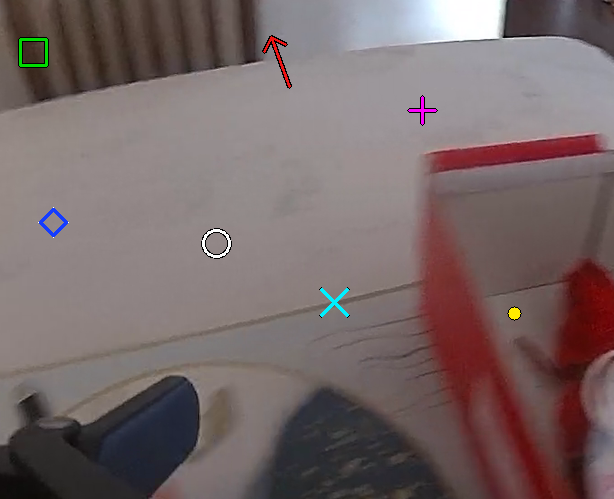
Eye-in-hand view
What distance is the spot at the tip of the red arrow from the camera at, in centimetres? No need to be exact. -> I'd estimate 129 cm.
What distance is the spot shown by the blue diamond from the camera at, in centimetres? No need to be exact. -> Roughly 46 cm from the viewpoint.
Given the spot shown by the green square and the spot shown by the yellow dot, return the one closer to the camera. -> The spot shown by the yellow dot.
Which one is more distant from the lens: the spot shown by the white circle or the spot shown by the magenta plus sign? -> The spot shown by the magenta plus sign, I'd say.
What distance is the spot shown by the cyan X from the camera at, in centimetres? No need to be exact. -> Somewhere near 39 cm.
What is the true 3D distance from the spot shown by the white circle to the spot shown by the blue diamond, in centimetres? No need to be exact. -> ~13 cm
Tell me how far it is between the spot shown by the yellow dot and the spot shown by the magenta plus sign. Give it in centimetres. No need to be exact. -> Looks like 22 cm.
